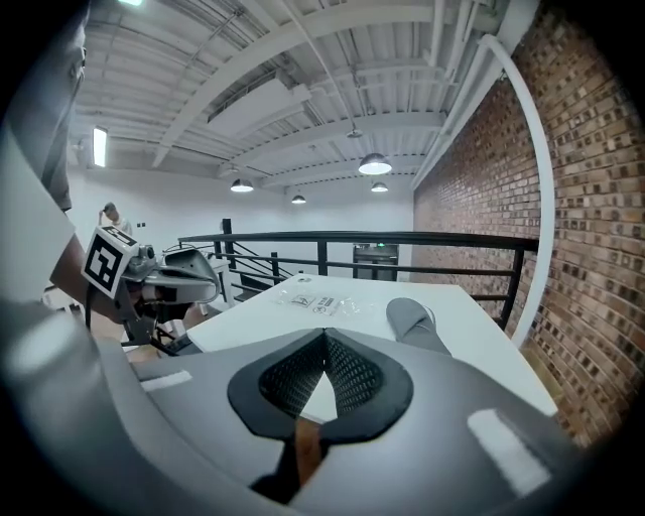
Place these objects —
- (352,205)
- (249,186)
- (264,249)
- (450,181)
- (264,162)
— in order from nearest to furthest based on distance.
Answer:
(450,181), (249,186), (264,162), (264,249), (352,205)

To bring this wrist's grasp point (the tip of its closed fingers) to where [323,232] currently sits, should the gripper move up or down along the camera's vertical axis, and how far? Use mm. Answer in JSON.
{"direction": "up", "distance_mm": 204}

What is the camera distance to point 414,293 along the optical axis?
0.520 metres

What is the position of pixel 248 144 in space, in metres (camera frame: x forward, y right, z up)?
(2.892, -1.773, 2.560)

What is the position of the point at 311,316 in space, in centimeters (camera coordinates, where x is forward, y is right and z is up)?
(41.8, -3.5, -18.2)

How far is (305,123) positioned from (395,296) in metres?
3.320

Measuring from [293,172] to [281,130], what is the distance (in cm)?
233.1

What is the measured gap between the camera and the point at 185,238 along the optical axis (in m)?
1.997

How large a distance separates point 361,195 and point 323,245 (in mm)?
5505

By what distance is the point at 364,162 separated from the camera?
2.024 meters

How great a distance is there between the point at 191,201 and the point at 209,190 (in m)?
0.614

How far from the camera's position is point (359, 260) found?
6461 millimetres

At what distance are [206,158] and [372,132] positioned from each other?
402.4 centimetres

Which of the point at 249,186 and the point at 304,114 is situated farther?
the point at 249,186

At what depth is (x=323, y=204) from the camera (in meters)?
6.301

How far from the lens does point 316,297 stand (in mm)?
540

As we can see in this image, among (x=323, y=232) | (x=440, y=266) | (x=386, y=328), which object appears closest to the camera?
(x=386, y=328)

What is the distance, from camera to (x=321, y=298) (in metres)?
0.529

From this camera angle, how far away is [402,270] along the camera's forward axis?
92.2 centimetres

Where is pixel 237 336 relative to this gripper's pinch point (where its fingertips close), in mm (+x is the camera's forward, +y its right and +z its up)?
(213, -208, -151)

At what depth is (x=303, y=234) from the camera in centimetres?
111.0

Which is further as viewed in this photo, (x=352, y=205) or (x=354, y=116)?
(x=352, y=205)

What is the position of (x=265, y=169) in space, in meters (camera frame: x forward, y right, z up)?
(4.494, -1.946, 2.793)

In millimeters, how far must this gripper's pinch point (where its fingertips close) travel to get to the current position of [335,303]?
403

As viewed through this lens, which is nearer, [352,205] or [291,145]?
[291,145]

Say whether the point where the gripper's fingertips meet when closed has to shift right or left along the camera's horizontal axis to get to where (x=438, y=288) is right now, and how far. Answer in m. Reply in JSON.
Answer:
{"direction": "right", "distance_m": 0.481}

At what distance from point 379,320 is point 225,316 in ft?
1.482
